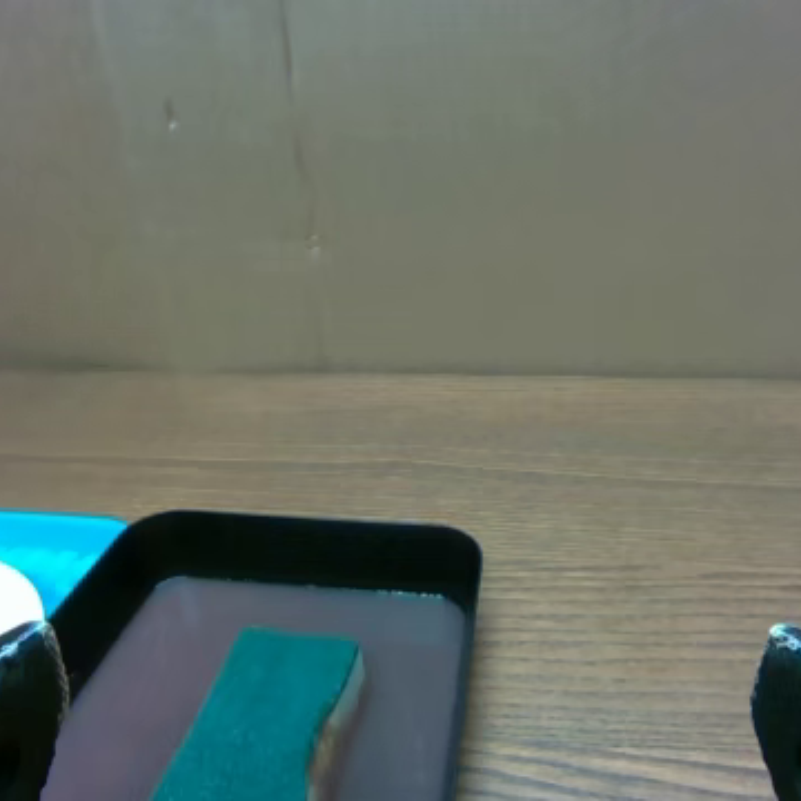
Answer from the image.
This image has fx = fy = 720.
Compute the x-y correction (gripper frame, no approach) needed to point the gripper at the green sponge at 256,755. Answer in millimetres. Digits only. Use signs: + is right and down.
(-54, 151)
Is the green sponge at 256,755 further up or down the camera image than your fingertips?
down
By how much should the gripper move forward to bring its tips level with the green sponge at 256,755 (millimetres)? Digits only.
108
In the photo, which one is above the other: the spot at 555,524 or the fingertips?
the spot at 555,524
